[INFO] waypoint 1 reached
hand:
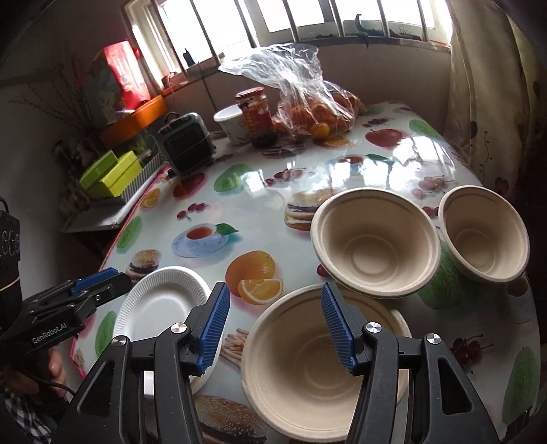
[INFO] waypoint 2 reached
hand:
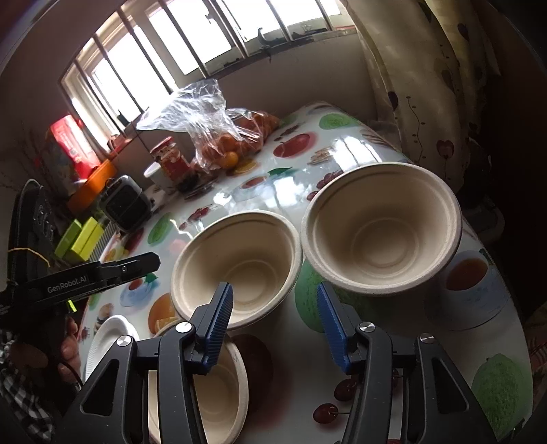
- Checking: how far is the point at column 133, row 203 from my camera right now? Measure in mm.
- about 457 millimetres
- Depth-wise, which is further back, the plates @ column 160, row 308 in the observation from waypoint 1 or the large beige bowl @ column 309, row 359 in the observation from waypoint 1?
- the plates
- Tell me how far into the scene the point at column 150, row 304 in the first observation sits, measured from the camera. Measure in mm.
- about 248 millimetres
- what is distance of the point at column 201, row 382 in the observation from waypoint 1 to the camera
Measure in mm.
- about 167 millimetres
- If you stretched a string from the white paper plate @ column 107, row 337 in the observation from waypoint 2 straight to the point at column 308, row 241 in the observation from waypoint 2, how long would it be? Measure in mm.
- about 364 millimetres
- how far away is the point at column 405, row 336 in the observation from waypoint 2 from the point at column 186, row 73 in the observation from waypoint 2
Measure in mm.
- about 867 millimetres
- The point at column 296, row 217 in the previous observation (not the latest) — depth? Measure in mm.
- about 290 millimetres
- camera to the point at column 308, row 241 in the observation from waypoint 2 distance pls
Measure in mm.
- about 162 millimetres
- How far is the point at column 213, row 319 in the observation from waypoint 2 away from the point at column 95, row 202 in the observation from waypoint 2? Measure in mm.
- about 854 millimetres
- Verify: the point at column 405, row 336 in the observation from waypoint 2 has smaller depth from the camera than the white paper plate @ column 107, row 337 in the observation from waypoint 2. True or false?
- true
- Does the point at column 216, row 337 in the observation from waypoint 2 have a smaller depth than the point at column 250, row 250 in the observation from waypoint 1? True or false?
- true
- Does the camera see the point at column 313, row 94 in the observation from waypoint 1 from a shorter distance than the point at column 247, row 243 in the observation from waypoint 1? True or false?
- false
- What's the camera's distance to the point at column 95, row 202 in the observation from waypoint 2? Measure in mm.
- about 598 millimetres
